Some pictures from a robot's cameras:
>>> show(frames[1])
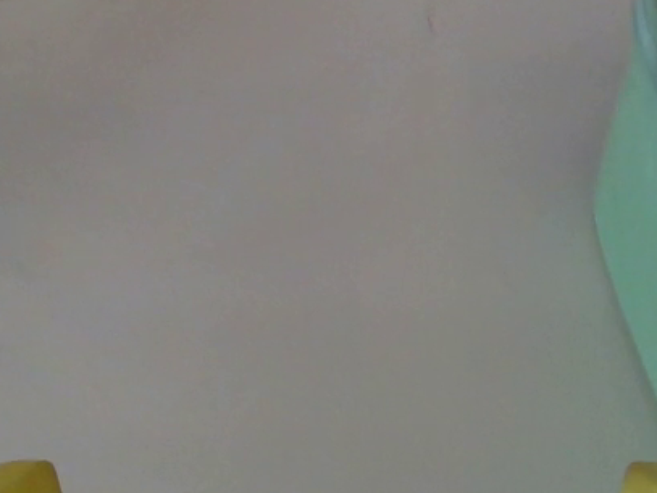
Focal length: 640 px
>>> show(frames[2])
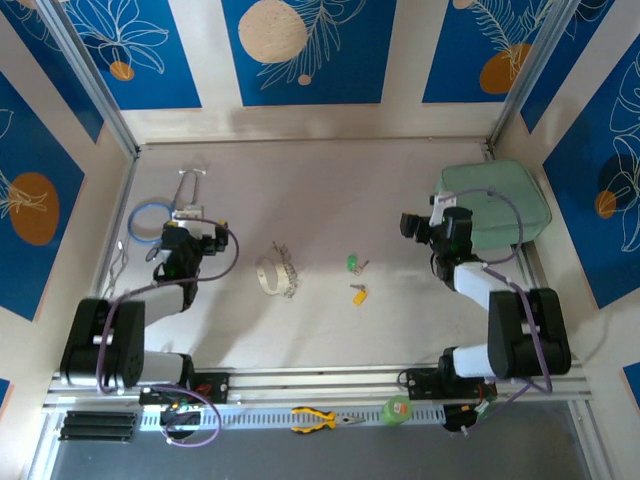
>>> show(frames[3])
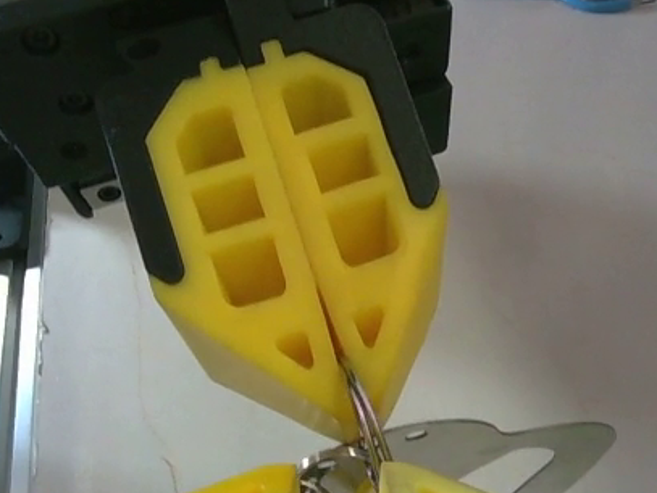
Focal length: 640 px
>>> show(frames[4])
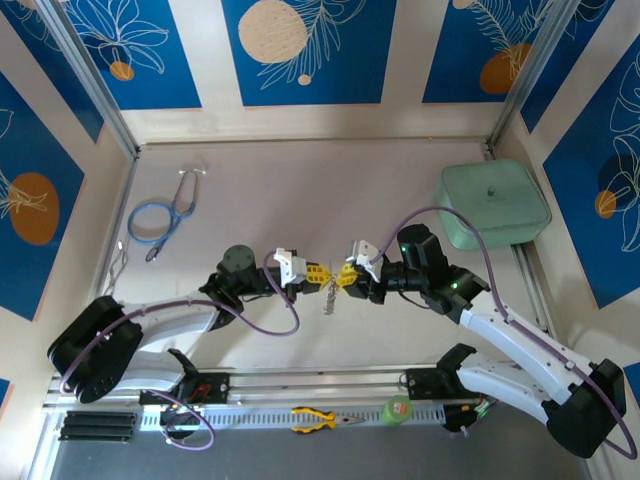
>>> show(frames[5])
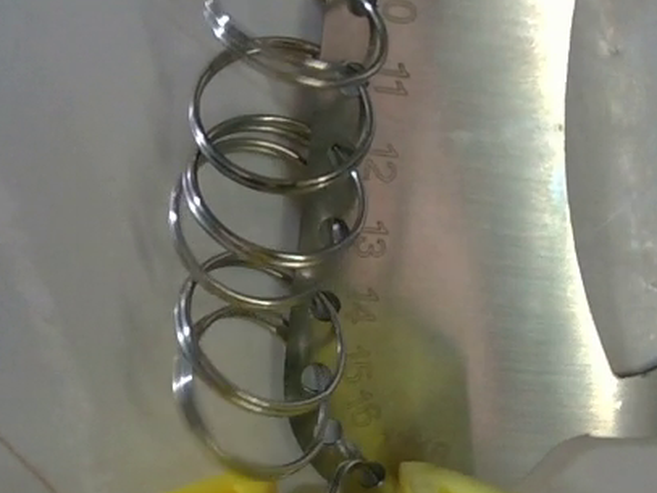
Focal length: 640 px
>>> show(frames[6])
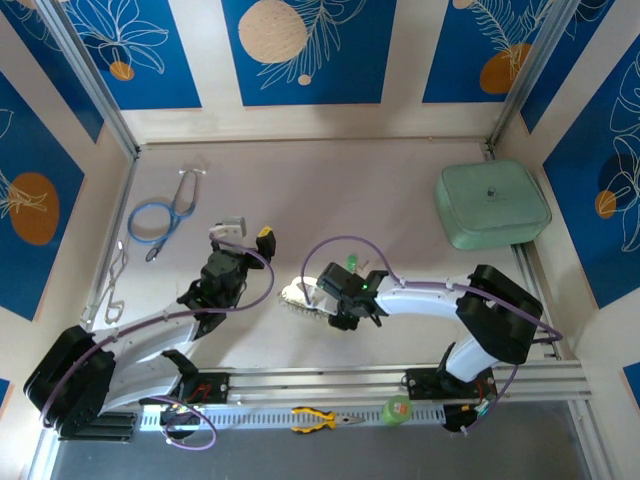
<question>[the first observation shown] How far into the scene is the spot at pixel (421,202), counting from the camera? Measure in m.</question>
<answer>0.262 m</answer>
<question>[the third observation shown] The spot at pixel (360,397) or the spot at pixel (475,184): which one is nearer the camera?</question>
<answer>the spot at pixel (360,397)</answer>
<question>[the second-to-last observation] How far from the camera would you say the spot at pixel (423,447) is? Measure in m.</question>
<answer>0.094 m</answer>
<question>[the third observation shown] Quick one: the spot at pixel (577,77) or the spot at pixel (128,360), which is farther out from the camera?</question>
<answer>the spot at pixel (577,77)</answer>
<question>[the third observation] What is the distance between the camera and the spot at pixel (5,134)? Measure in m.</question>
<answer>0.132 m</answer>
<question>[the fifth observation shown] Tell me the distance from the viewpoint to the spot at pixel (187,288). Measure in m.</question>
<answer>0.087 m</answer>
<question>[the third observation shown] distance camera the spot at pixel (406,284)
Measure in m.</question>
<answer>0.103 m</answer>
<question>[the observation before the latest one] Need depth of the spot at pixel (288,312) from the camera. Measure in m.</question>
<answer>0.088 m</answer>
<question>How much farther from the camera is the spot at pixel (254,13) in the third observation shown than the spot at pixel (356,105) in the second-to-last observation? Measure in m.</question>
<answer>0.033 m</answer>
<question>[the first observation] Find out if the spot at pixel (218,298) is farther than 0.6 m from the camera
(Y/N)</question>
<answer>N</answer>
